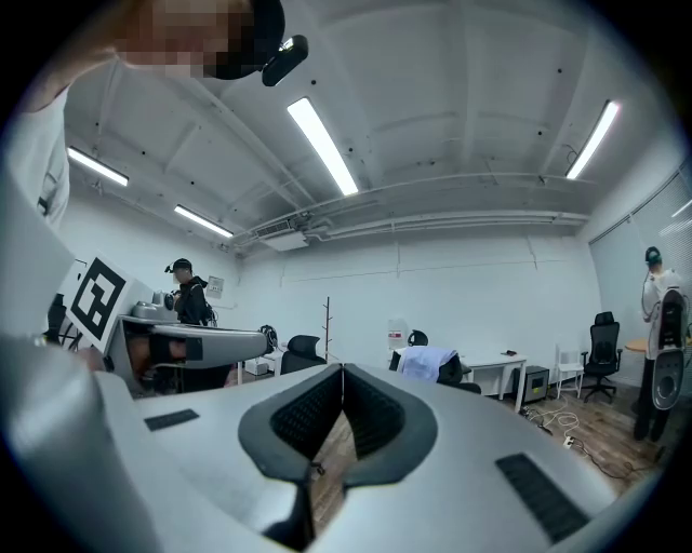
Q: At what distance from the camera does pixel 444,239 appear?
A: Roughly 2.42 m
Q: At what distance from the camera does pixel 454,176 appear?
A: Roughly 1.53 m
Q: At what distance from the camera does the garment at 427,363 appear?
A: Roughly 0.50 m
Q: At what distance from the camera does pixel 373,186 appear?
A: Roughly 2.56 m
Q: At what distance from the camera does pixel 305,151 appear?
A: Roughly 1.92 m
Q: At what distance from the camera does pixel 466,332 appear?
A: Roughly 1.97 m
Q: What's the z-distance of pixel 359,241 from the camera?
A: Roughly 2.99 m
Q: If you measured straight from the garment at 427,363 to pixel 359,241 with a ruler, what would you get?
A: Roughly 2.69 m
